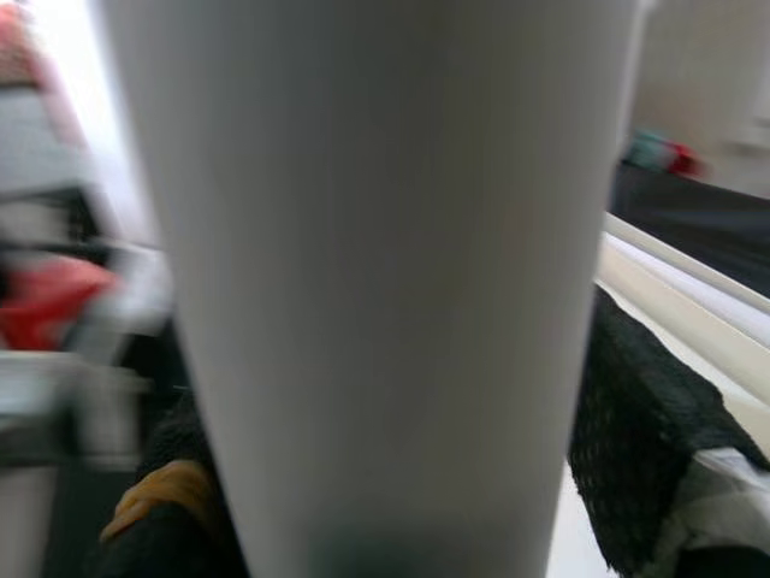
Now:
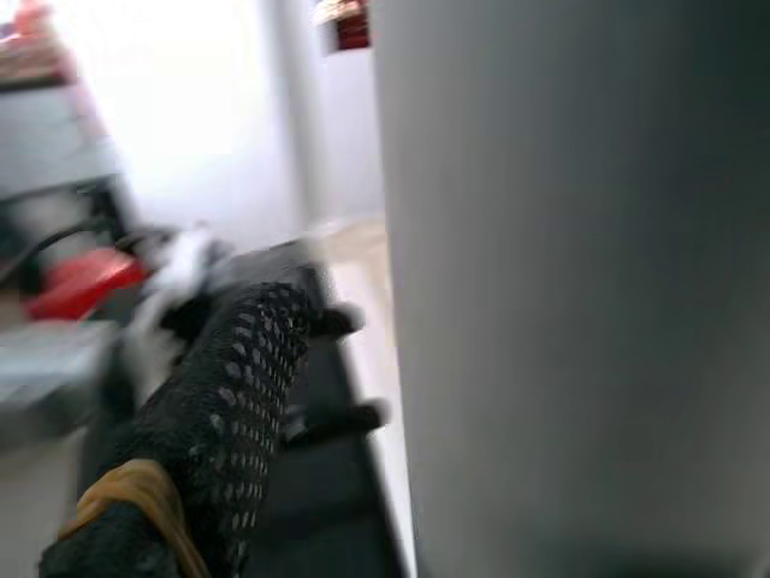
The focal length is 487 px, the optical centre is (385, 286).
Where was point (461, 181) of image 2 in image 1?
moved
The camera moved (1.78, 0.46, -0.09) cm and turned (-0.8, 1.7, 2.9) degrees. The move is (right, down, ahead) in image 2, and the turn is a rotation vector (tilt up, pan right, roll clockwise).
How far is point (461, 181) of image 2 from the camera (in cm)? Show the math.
Same point in image 1: it moved, so can't triangulate
Depth ~ 5.9 cm
